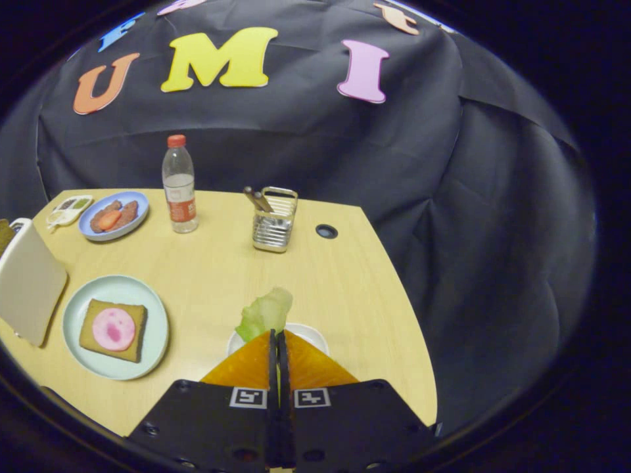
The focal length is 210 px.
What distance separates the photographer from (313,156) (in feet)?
2.183

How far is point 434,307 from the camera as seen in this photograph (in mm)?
646

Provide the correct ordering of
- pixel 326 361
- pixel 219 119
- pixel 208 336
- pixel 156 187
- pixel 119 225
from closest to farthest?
1. pixel 326 361
2. pixel 208 336
3. pixel 119 225
4. pixel 219 119
5. pixel 156 187

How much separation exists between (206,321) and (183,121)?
66.5 centimetres

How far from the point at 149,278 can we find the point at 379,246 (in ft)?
1.664

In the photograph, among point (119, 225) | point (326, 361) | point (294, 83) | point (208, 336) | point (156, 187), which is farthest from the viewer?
point (156, 187)

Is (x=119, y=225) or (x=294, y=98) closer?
(x=119, y=225)

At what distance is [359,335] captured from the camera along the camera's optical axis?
0.307 metres

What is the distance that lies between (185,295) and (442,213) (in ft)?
2.728

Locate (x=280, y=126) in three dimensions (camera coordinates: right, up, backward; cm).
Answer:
(-9.3, 39.6, -57.2)

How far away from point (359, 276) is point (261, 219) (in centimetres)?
23.0

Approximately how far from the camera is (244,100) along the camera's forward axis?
48.8 cm

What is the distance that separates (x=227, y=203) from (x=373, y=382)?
540 millimetres

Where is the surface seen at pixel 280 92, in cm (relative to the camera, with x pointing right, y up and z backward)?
(-8.0, 50.0, -48.9)

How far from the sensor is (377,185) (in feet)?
2.491

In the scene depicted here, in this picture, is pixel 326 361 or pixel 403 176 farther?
pixel 403 176

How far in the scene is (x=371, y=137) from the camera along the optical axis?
0.633m

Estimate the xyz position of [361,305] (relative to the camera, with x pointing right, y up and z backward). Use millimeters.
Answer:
(87, -141, -358)

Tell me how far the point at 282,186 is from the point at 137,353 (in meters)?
0.696

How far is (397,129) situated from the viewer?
610 mm

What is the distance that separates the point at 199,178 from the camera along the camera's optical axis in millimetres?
628

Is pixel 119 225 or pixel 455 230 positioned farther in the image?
pixel 455 230

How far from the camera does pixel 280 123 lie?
1.851 feet
